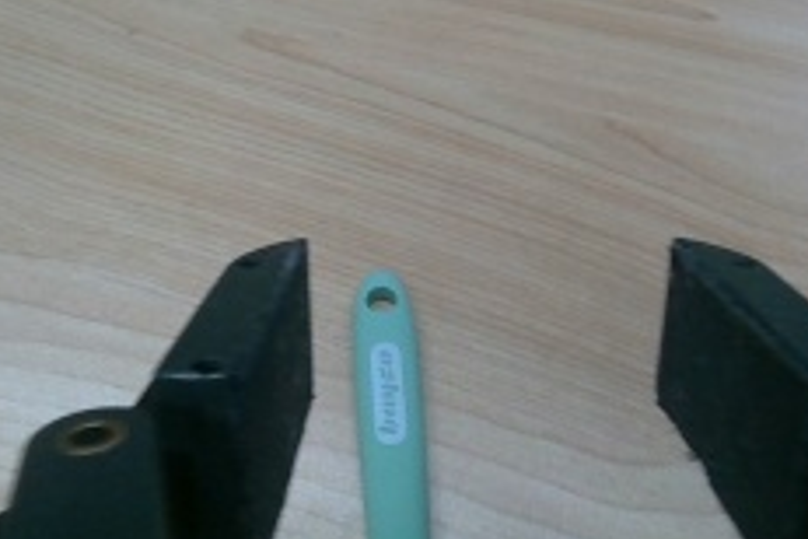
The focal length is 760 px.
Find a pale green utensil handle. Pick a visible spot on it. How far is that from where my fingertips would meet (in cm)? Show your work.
Where the fingertips would meet: at (485, 292), depth ≈ 11.2 cm
Pale green utensil handle: at (386, 365), depth ≈ 17.6 cm
Ahead = object depth - fingertip depth = 17.6 - 11.2 = 6.4 cm
Right of the fingertips ≈ -1.8 cm
Down from the fingertips ≈ 2.1 cm
Total distance = √(ahead² + right² + down²) = √(6.4² + (-1.8)² + 2.1²) = 7.0 cm
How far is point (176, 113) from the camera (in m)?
0.226
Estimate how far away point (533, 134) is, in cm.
22.3
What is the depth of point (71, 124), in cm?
22.3
